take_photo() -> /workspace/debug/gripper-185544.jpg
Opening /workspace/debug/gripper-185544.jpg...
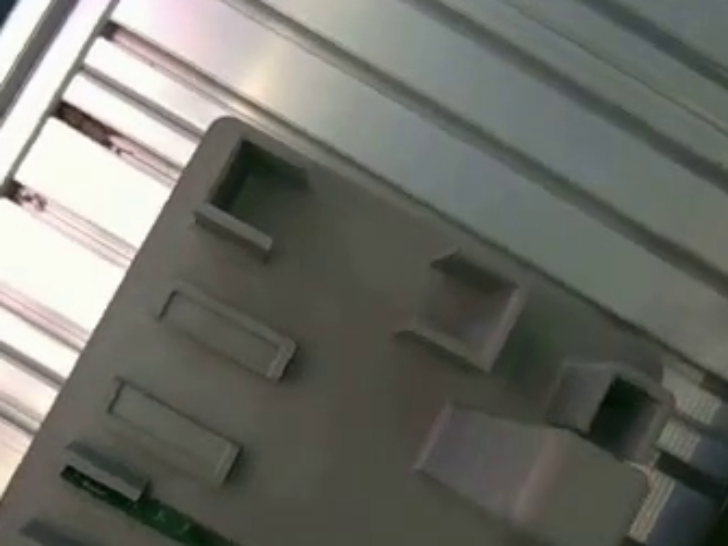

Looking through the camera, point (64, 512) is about 33.2 centimeters away.
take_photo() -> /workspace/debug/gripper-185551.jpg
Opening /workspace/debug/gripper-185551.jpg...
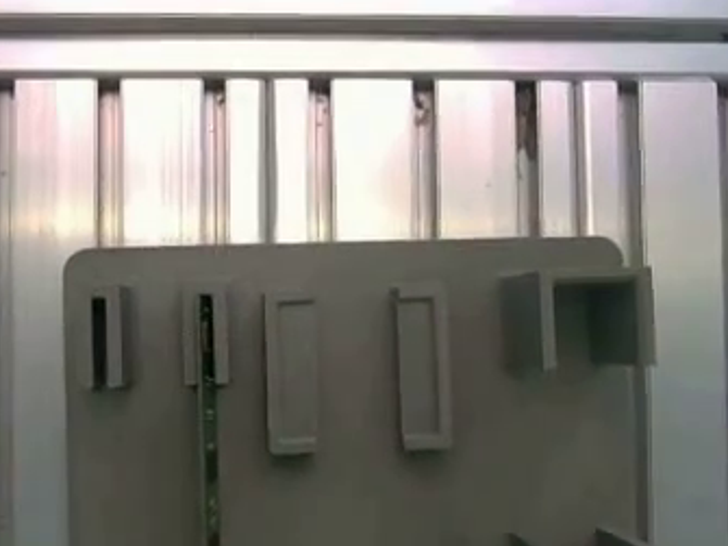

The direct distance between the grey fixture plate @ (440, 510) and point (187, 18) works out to 20.5 centimeters.
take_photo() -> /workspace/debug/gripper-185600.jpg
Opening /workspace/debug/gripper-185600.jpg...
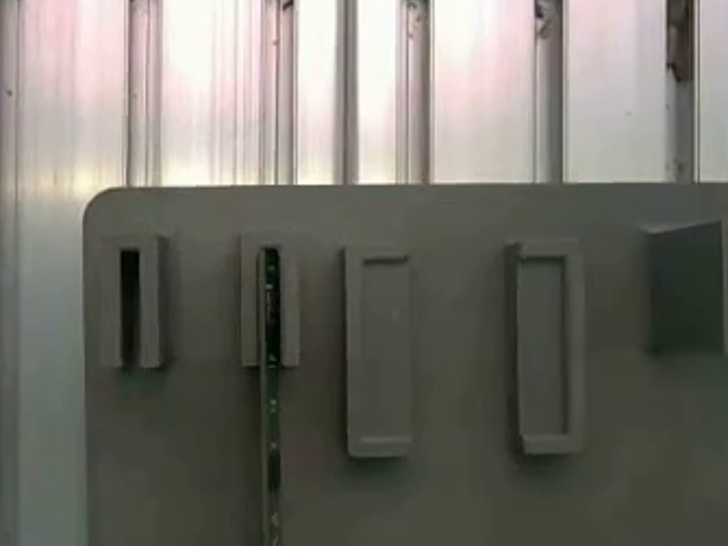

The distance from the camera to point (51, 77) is 24.5 centimeters.
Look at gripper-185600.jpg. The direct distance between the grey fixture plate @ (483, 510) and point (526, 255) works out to 7.3 centimeters.
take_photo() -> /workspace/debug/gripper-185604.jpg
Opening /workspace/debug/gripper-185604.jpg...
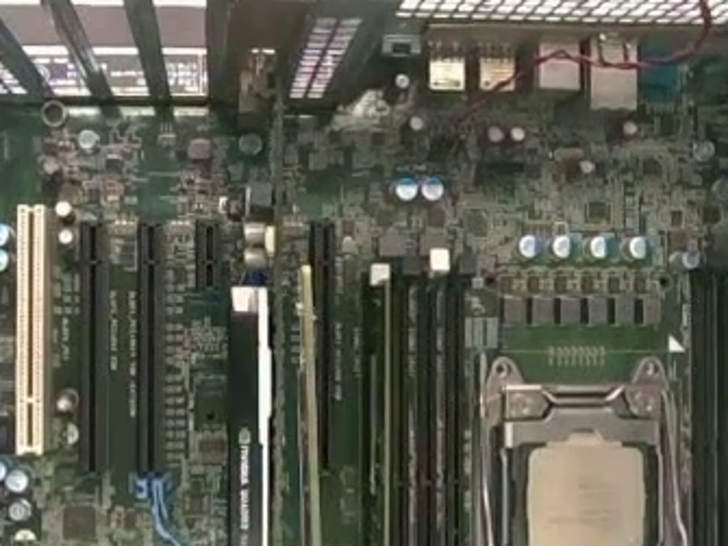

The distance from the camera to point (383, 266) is 29.9 centimeters.
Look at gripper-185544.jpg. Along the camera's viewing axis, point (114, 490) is 31.9 centimeters out.
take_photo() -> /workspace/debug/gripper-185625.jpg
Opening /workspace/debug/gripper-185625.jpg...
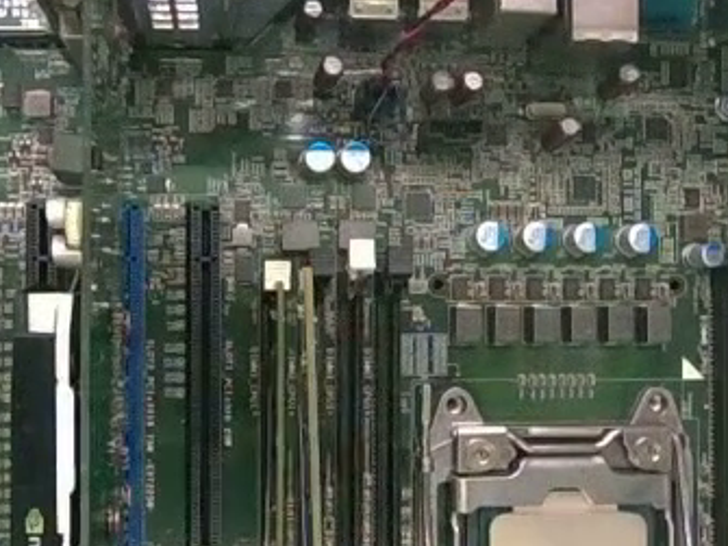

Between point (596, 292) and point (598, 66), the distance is 6.0 centimeters.
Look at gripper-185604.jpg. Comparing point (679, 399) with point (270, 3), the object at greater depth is point (679, 399).
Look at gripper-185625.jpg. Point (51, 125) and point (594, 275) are 15.2 centimeters apart.
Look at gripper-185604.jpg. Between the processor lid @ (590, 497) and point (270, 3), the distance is 21.1 centimeters.
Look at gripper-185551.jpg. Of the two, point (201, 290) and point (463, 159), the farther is point (463, 159).
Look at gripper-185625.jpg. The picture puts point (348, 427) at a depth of 22.9 centimeters.
